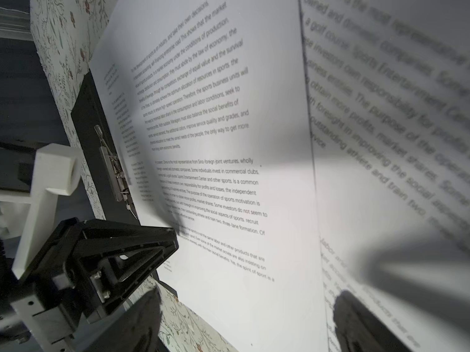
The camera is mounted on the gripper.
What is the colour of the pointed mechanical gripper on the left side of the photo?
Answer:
Black
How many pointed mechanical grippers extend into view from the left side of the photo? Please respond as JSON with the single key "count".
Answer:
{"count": 1}
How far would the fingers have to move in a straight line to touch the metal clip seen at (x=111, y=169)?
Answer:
13.1 inches
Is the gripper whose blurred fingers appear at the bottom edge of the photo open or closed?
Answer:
Open
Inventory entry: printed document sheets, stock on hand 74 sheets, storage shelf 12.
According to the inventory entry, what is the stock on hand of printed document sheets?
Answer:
74 sheets
